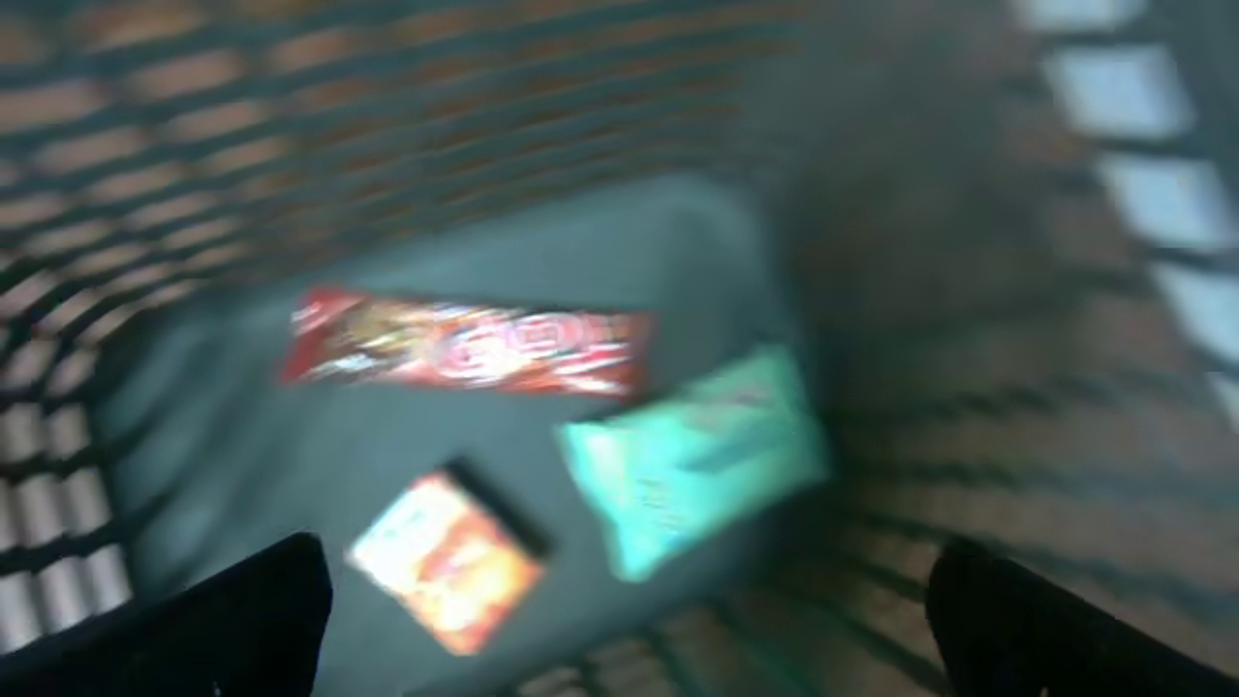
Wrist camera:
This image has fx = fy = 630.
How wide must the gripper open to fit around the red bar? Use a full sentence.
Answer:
The physical width of the red bar comes out to 1.8 inches.
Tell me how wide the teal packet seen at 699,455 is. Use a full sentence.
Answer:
A gripper closing on the teal packet seen at 699,455 needs an opening of about 3.1 inches.
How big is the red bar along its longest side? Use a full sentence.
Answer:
The maximum extent of the red bar is roughly 7.4 inches.
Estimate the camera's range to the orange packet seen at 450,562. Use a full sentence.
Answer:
The distance between the camera and the orange packet seen at 450,562 comes out to 12.7 inches.
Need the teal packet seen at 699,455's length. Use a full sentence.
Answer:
Lengthwise, the teal packet seen at 699,455 comes in at around 5.5 inches.
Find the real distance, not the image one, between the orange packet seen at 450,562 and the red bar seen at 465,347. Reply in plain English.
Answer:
Straight-line distance, the orange packet seen at 450,562 to the red bar: 4.5 inches.
